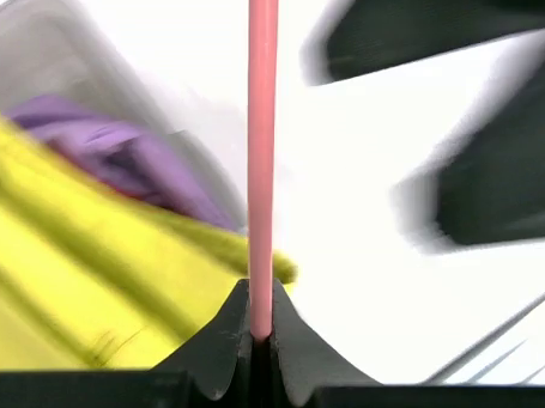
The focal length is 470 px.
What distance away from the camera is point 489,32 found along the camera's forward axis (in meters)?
0.149

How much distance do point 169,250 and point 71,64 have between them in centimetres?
27.9

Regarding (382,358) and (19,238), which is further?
(382,358)

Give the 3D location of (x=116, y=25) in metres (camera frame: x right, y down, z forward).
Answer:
(-0.155, -0.177, 0.469)

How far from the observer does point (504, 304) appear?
1.462ft

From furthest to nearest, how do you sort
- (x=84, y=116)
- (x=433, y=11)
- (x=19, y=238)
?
(x=84, y=116) > (x=19, y=238) > (x=433, y=11)

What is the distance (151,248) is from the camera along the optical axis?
25.9 cm

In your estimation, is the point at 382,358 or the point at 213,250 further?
the point at 382,358

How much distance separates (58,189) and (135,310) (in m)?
0.080

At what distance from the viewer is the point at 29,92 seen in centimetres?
44.6

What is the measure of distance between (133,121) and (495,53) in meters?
0.359

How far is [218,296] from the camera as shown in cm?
26.6

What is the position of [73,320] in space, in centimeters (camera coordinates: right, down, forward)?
(-12.0, 7.0, 27.4)

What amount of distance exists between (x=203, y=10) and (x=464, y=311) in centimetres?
38.8

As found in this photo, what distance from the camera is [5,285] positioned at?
0.273 metres

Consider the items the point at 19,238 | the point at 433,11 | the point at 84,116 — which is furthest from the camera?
the point at 84,116

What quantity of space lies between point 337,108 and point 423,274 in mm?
180

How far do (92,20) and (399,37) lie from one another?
1.345 feet

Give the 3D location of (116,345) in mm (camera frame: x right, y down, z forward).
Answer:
(-95, 86, 276)

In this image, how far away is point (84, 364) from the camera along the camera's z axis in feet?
0.932

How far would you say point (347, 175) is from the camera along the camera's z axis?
456 millimetres

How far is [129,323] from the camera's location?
266mm

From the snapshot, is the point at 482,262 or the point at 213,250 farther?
the point at 482,262
